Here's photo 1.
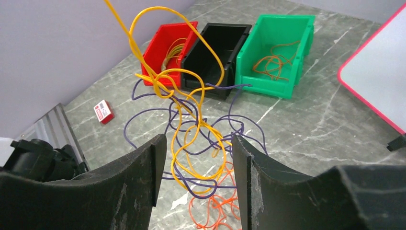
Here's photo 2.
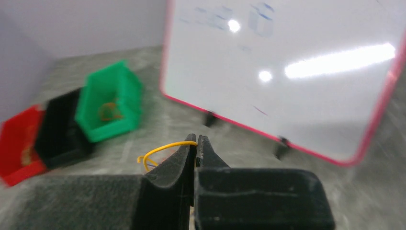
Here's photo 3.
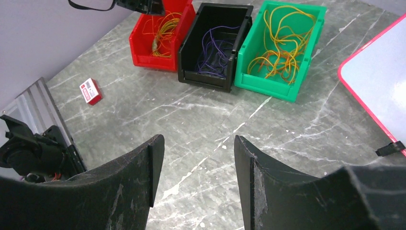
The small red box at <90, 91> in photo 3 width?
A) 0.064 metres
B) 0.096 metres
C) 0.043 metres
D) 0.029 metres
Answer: C
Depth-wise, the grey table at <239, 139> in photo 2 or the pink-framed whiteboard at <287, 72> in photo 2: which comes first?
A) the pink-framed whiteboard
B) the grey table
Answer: A
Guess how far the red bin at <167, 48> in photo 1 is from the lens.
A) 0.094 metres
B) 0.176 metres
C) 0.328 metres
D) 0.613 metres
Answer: D
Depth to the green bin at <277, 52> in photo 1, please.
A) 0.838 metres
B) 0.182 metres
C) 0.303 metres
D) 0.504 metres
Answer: D
